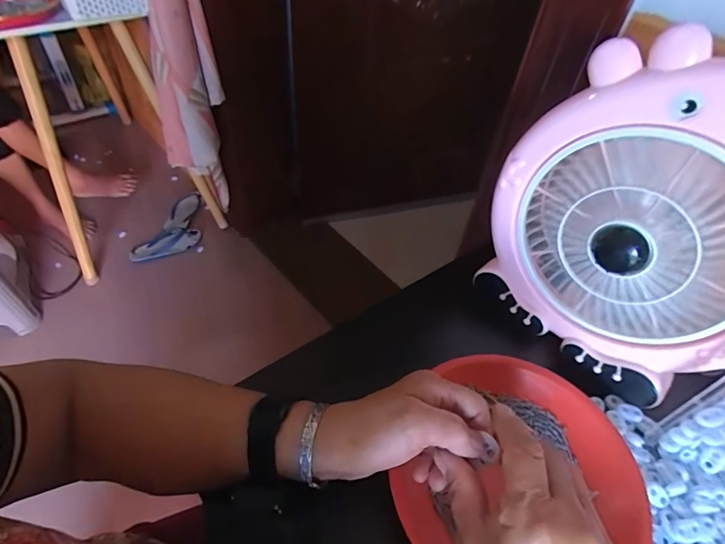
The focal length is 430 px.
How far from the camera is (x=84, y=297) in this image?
1370 millimetres

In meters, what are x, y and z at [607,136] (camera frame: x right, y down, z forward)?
(0.190, -0.105, 0.334)

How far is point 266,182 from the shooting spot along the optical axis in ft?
4.99

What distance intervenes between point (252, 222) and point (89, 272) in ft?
1.80

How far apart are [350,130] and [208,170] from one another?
20.46 inches

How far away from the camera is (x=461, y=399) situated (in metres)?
0.29

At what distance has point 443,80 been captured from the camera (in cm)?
142.2

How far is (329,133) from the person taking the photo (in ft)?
4.96

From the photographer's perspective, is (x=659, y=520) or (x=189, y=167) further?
(x=189, y=167)

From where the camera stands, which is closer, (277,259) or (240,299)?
(240,299)

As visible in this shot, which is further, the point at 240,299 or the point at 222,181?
the point at 240,299

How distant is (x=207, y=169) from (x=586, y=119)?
1.15 m

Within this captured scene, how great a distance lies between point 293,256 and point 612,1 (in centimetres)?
140.7

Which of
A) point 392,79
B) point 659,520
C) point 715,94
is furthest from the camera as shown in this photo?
point 392,79

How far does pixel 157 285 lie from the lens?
146.5 cm

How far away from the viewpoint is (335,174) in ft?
5.18

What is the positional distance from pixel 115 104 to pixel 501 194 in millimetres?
2082

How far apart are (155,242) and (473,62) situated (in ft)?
3.96

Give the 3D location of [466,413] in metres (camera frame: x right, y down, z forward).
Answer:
(0.071, 0.096, 0.294)

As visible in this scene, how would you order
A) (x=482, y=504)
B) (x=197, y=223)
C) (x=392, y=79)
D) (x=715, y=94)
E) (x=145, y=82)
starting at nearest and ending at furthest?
(x=482, y=504), (x=715, y=94), (x=145, y=82), (x=392, y=79), (x=197, y=223)

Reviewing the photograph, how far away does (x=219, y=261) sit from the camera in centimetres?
153.4

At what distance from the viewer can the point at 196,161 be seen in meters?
1.22

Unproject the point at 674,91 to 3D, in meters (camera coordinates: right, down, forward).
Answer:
(0.211, -0.122, 0.292)
